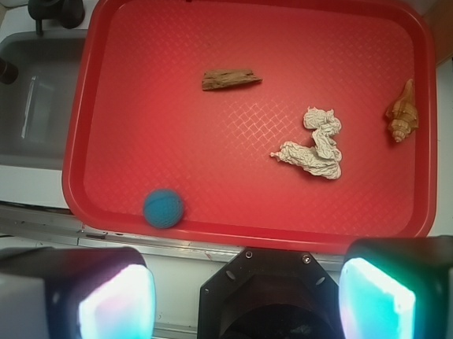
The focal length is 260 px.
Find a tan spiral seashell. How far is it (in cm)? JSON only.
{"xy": [402, 112], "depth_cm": 27.6}
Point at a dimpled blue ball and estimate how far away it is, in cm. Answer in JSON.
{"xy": [164, 208], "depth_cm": 26.1}
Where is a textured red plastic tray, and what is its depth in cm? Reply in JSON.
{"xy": [236, 210], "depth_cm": 28.7}
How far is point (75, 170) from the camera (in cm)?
28.5
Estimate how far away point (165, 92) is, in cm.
30.0
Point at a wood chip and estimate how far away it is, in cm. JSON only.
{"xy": [230, 80], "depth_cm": 28.7}
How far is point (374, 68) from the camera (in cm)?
30.1
